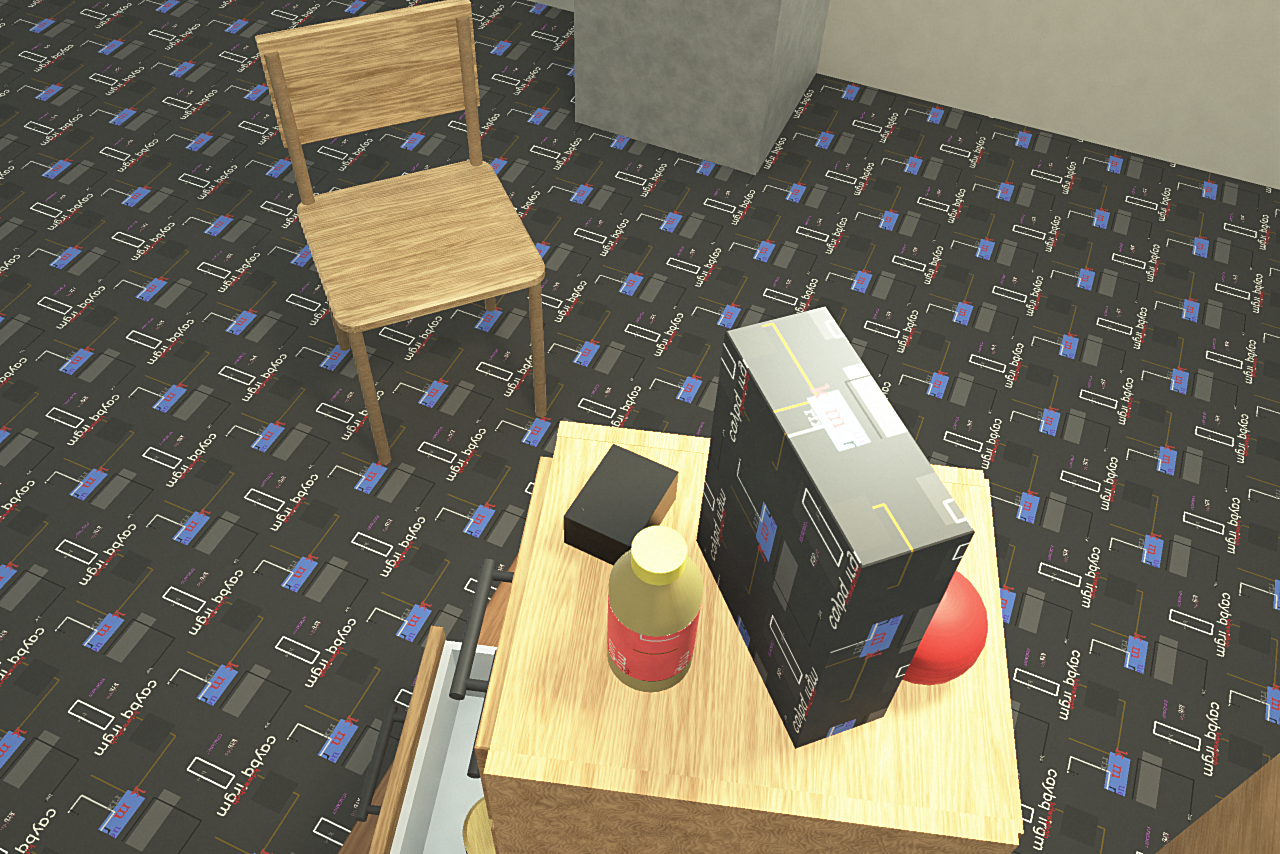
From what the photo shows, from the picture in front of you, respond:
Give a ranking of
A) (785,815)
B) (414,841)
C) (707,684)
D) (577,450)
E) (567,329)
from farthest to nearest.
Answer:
(567,329) → (414,841) → (577,450) → (707,684) → (785,815)

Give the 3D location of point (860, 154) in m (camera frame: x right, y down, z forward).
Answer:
(0.664, -0.821, 3.294)

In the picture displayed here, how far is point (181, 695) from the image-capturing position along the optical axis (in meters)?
2.13

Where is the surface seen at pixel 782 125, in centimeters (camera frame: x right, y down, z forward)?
(43.3, -91.7, 332.5)

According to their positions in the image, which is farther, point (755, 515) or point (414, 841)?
point (414, 841)

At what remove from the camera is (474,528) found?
2401mm

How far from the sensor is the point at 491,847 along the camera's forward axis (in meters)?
0.90

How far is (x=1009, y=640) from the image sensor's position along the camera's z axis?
227.5 cm

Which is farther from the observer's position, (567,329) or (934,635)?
(567,329)

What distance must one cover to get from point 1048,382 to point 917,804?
2.30 metres

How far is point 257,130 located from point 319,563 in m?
1.57

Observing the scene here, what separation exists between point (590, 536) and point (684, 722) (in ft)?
0.44

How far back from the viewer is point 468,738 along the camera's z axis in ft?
3.56

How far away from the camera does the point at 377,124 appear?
2297mm

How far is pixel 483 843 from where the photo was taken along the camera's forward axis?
0.90 meters

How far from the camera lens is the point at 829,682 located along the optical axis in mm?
585

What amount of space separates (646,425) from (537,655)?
192.8cm
